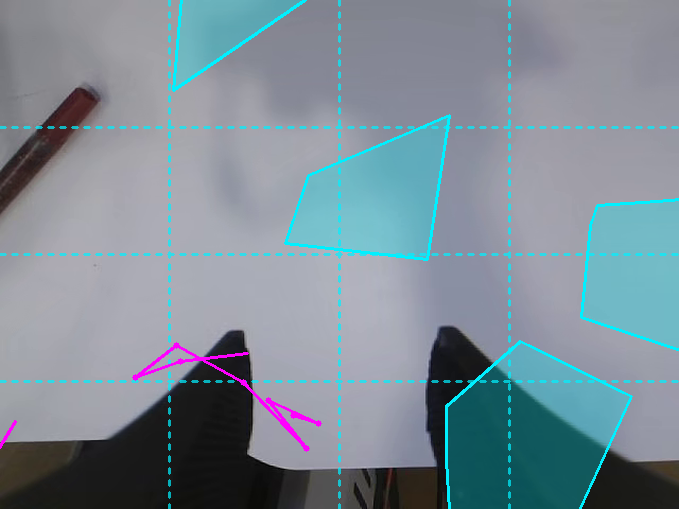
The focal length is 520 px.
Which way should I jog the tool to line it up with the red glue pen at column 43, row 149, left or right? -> Left.
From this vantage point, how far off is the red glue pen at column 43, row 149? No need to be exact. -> 28 centimetres.
